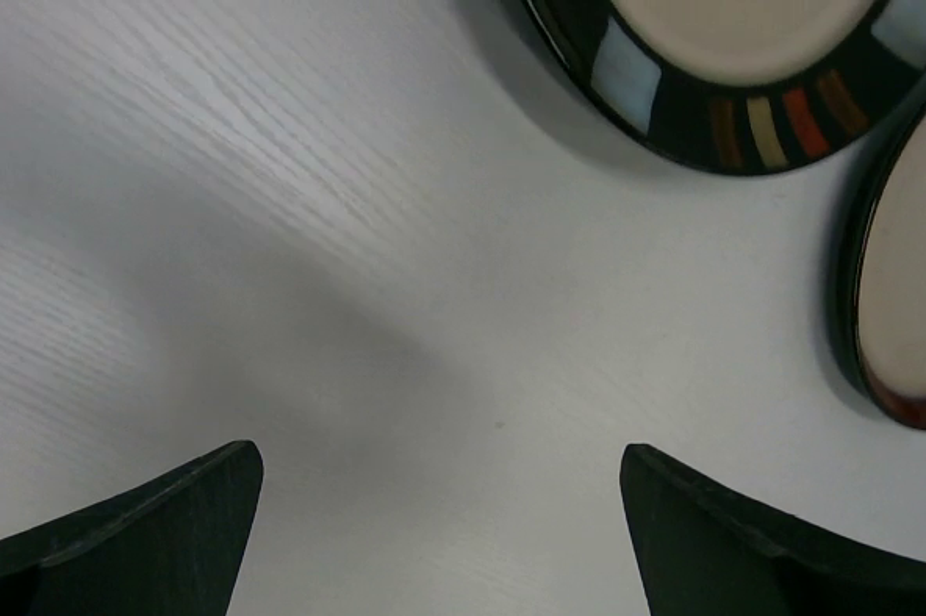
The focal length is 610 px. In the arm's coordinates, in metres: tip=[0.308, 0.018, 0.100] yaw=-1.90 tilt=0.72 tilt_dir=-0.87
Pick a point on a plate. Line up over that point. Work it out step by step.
Plate: pixel (901, 300)
Spot straight below the gripper: (354, 373)
Gap right in the picture ≈ 0.289 m
Gap up in the picture ≈ 0.013 m
Picture right, in the arm's axes = (cos(yaw), sin(yaw)) = (cos(-1.90), sin(-1.90)) = (-0.323, -0.946)
Picture up, in the arm's axes = (-sin(yaw), cos(yaw)) = (0.946, -0.323)
Move = gap right * picture right + gap up * picture up = 0.289 * (-0.323, -0.946) + 0.013 * (0.946, -0.323) = (-0.081, -0.278) m
Target = tip + move = (0.308, 0.018) + (-0.081, -0.278) = (0.227, -0.260) m
Distance to move = sqrt((-0.081)^2 + (-0.278)^2) = 0.290 m
Lined up already (within 0.02 m)? 0.290 >= 0.02, so no
